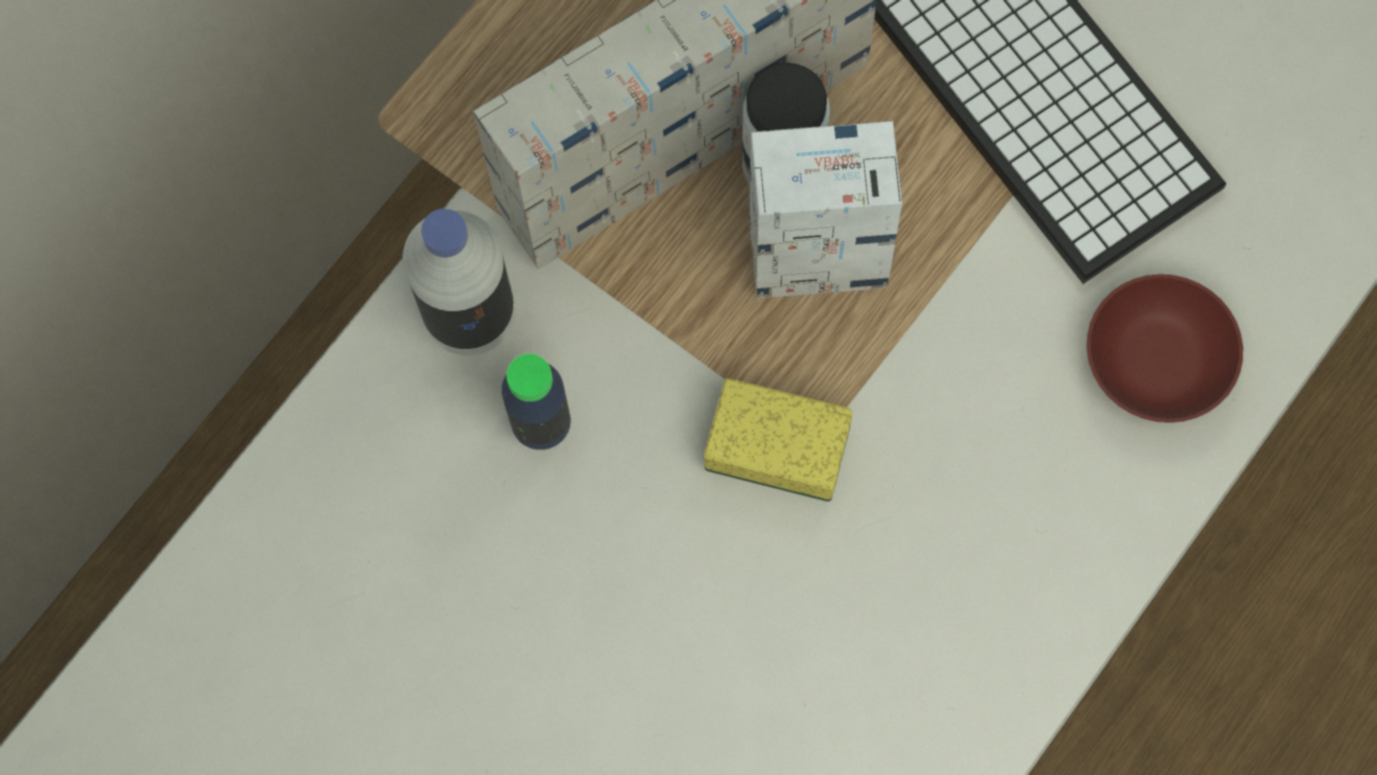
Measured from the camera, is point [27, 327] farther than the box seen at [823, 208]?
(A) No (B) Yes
B

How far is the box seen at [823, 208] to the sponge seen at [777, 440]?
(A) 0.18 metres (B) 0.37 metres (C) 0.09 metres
A

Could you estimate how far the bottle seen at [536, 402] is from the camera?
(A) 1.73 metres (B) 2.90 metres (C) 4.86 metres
A

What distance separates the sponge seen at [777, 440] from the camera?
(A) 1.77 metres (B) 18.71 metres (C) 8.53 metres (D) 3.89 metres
A

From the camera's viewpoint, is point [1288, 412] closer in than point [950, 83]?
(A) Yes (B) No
B

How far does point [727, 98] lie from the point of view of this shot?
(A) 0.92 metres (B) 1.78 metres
B

